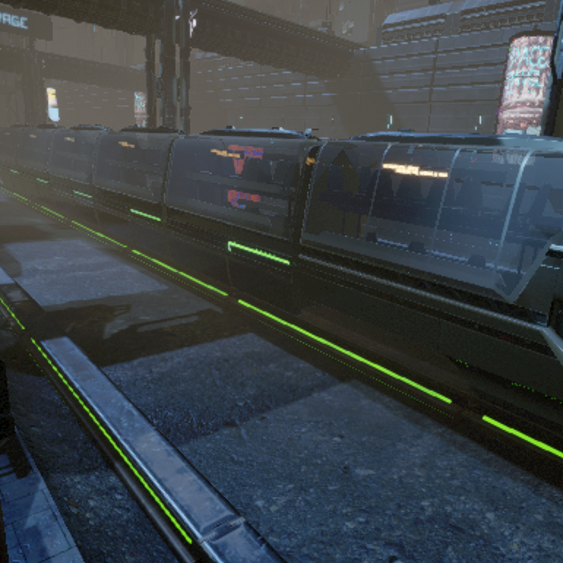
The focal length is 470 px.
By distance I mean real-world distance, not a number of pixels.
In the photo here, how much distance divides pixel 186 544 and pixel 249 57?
2926 centimetres

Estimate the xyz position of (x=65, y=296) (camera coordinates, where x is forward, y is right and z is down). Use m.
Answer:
(18.08, -7.81, 0.55)

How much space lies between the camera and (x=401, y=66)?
29.8m

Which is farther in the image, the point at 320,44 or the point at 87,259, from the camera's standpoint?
the point at 320,44

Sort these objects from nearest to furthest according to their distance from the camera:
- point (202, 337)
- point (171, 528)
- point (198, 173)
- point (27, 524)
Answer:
1. point (27, 524)
2. point (171, 528)
3. point (202, 337)
4. point (198, 173)

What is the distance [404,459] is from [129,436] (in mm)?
5129

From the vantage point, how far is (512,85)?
24.3 metres

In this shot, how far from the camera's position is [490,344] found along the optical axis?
8695 millimetres

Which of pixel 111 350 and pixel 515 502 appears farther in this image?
pixel 111 350

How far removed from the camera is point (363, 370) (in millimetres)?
12624

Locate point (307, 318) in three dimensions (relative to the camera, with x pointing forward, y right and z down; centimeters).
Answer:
(1463, 88, 115)

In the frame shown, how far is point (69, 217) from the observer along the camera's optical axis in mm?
33446

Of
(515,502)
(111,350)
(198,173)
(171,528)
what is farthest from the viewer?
(198,173)

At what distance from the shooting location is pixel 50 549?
5.59 metres

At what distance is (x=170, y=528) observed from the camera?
702cm

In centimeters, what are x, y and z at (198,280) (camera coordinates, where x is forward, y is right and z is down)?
(2010, -339, -5)

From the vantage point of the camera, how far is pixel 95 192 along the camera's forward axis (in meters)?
25.4

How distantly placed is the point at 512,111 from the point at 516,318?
2100 cm

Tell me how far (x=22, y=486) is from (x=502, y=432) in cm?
873

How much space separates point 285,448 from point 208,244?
925cm

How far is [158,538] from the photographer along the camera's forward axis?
7028mm

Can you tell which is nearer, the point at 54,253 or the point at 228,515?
the point at 228,515

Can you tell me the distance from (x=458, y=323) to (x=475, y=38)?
23165mm
